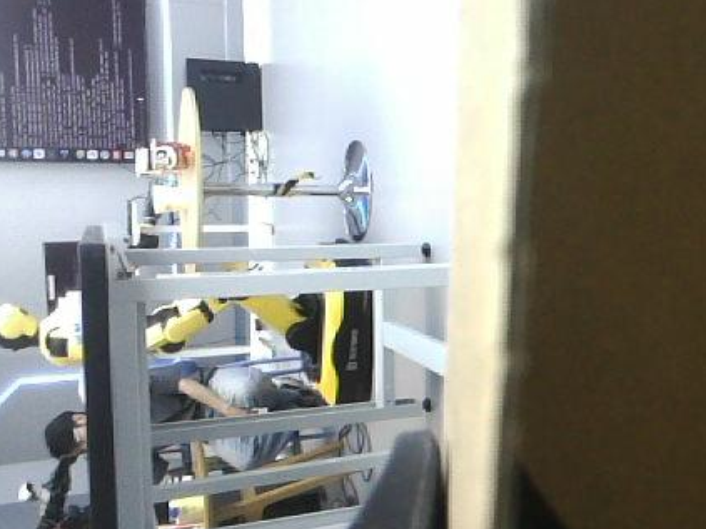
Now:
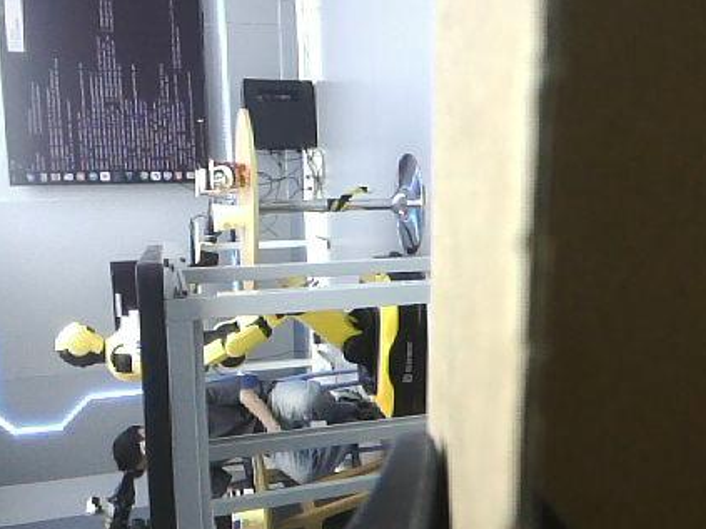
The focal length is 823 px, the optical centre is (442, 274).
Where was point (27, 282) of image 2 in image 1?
out of view
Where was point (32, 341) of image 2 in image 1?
out of view
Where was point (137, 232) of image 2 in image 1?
[72, 213]
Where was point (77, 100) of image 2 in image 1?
[11, 74]
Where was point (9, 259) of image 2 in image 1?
out of view
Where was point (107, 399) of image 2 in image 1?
[38, 385]
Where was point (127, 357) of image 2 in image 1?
[62, 341]
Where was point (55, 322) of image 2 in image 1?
out of view
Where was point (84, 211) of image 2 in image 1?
[16, 189]
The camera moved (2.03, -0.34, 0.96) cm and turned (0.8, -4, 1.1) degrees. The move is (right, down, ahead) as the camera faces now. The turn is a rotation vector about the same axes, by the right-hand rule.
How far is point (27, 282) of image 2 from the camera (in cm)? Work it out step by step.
Match in image 1: out of view, so can't triangulate
Estimated depth ≈ 565.3 cm
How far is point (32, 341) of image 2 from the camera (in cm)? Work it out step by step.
Match in image 1: out of view, so can't triangulate
Estimated depth ≈ 571.4 cm
